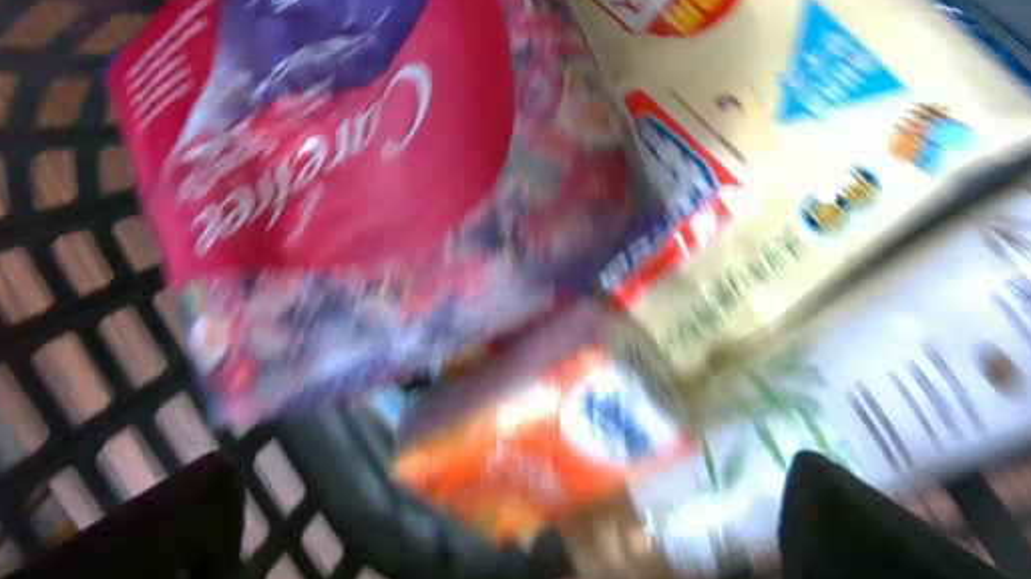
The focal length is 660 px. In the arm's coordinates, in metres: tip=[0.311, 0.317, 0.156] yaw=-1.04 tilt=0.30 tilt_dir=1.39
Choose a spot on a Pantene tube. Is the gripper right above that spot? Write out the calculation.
Pantene tube: at (967, 356)
Where the gripper would land: (568, 299)
Gap right in the picture ≈ 0.110 m
Gap up in the picture ≈ -0.016 m
Picture right, in the arm's axes = (cos(yaw), sin(yaw)) = (cos(-1.04), sin(-1.04)) = (0.506, -0.862)
Picture up, in the arm's axes = (-sin(yaw), cos(yaw)) = (0.862, 0.506)
Move = gap right · picture right + gap up · picture up = 0.110 · (0.506, -0.862) + (-0.016) · (0.862, 0.506) = (0.042, -0.103) m
Target = tip + move = (0.311, 0.317) + (0.042, -0.103) = (0.353, 0.214) m
Distance to move = √(0.042² + (-0.103)²) = 0.111 m
Lined up (within 0.02 m)? 0.111 ≥ 0.02, so no
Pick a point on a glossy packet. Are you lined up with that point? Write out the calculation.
Glossy packet: at (378, 131)
Where the gripper would land: (568, 299)
Gap right in the picture ≈ -0.039 m
Gap up in the picture ≈ 0.046 m
Picture right, in the arm's axes = (cos(yaw), sin(yaw)) = (cos(-1.04), sin(-1.04)) = (0.506, -0.862)
Picture up, in the arm's axes = (-sin(yaw), cos(yaw)) = (0.862, 0.506)
Move = gap right · picture right + gap up · picture up = -0.039 · (0.506, -0.862) + 0.046 · (0.862, 0.506) = (0.020, 0.057) m
Target = tip + move = (0.311, 0.317) + (0.020, 0.057) = (0.331, 0.374) m
Distance to move = √(0.020² + 0.057²) = 0.060 m
Lined up (within 0.02 m)? 0.060 ≥ 0.02, so no
